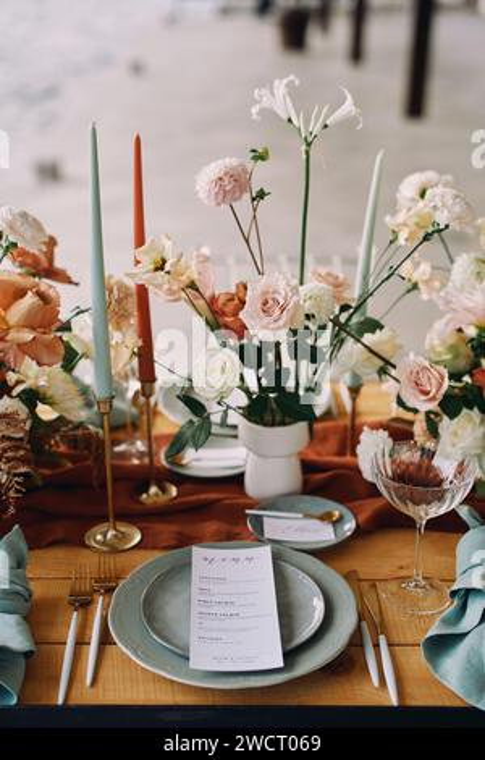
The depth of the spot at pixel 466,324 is 5 ft.
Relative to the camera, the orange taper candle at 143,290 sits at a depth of 6 ft.
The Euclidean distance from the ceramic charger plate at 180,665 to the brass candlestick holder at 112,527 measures 1 ft.
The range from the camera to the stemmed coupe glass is 5 ft.
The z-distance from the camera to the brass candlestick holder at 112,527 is 6 ft.
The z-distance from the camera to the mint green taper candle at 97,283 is 5 ft.
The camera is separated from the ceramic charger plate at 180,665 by 5 ft.
